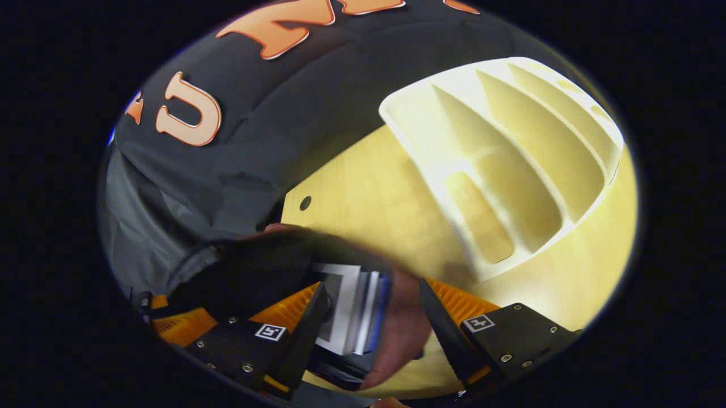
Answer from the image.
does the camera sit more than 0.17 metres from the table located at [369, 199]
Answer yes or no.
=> yes
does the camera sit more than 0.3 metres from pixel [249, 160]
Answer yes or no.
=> yes
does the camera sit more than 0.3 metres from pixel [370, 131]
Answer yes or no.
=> yes
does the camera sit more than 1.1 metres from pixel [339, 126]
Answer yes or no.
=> no
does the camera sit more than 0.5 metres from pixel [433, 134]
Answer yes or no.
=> no
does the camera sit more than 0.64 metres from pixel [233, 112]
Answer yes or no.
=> no
